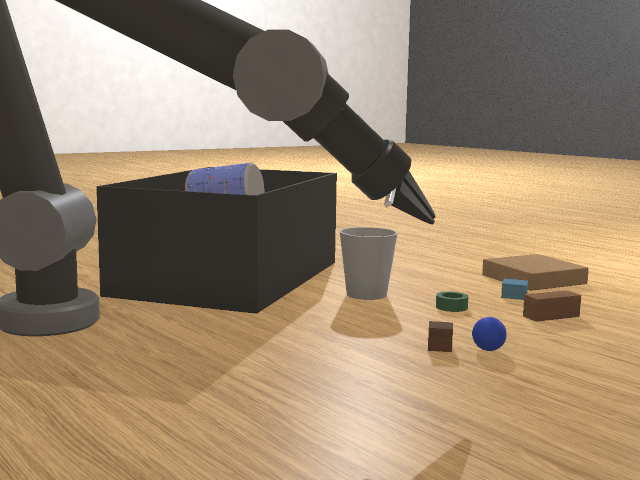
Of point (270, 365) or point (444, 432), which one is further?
point (270, 365)

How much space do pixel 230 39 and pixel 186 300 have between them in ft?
1.384

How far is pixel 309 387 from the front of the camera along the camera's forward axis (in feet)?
2.719

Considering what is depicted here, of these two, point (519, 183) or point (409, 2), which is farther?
point (409, 2)

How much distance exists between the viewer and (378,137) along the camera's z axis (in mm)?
935

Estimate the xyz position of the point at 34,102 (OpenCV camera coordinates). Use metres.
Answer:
(-0.367, -0.177, 0.995)

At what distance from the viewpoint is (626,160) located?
4264mm

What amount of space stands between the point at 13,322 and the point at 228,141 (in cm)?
377.6

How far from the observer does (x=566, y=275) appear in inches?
51.20

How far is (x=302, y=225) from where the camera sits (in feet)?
4.165

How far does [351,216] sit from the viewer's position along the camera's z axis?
2046 millimetres

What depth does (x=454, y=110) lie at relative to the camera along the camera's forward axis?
206.94 inches

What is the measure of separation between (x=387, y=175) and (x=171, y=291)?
404 mm

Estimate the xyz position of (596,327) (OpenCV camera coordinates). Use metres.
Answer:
(0.382, 0.121, 1.070)

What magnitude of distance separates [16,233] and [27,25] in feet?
10.657

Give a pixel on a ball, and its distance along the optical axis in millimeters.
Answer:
(489, 333), 939 millimeters

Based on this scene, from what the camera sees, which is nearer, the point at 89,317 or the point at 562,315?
the point at 89,317

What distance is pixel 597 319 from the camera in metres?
1.109
